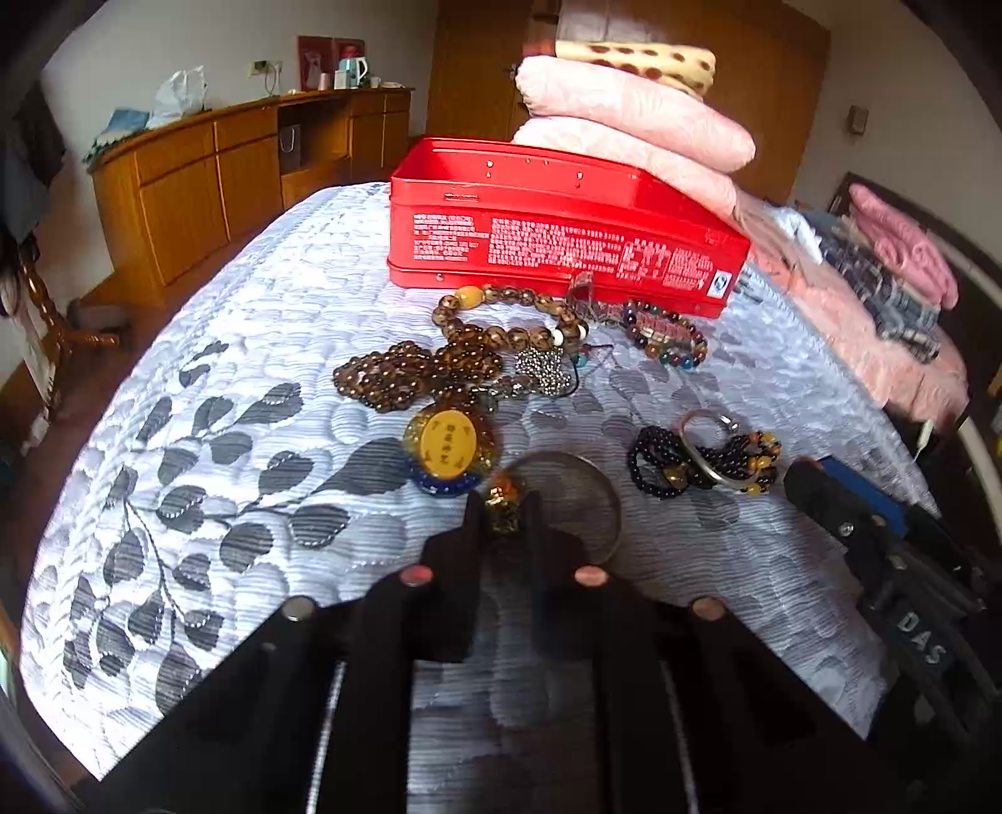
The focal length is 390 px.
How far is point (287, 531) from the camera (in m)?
0.11
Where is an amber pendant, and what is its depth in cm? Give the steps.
Pixel: (454, 450)
Edges: (410, 458), (495, 437)
Span in pixels = sqrt((495 - 410)^2 + (458 - 437)^2) = 88 px
Physical span ≈ 3.3 cm
Depth = focal length * physical span / span in pixels = 390 * 3.3 / 88 = 14.6 cm
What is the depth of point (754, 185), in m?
2.40
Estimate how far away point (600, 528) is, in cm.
12.7
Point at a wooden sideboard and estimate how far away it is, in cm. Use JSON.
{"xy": [203, 201], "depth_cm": 96.8}
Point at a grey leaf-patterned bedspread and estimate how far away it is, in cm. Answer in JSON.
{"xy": [227, 484], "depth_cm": 11.4}
